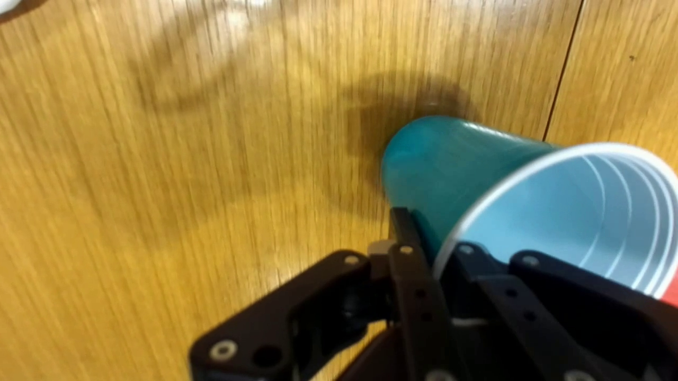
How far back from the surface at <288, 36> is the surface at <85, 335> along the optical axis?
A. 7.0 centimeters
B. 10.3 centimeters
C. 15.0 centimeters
B
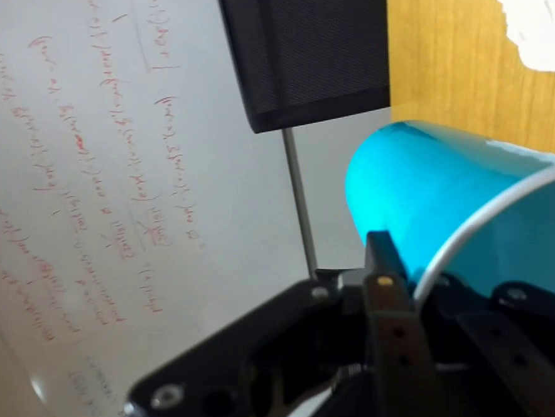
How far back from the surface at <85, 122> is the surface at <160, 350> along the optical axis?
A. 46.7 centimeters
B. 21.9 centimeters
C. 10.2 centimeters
A
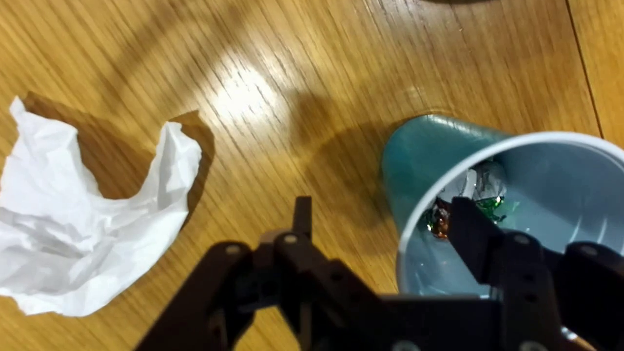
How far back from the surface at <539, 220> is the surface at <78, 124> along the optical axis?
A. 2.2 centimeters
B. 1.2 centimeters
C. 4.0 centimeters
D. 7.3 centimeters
C
